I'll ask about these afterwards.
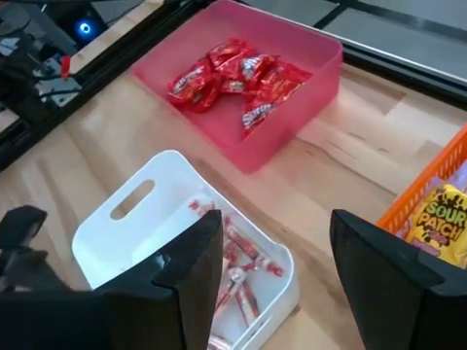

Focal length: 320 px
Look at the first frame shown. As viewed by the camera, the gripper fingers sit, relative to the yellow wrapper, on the left.
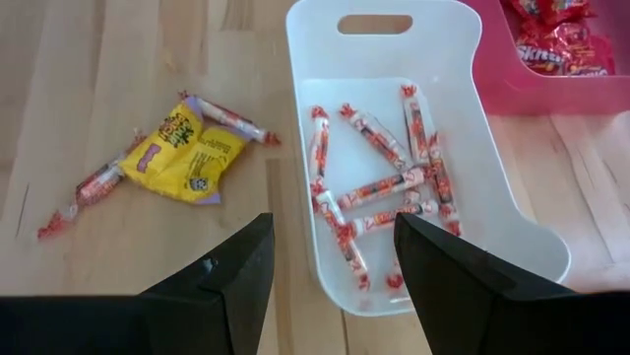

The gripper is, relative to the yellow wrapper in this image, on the right.
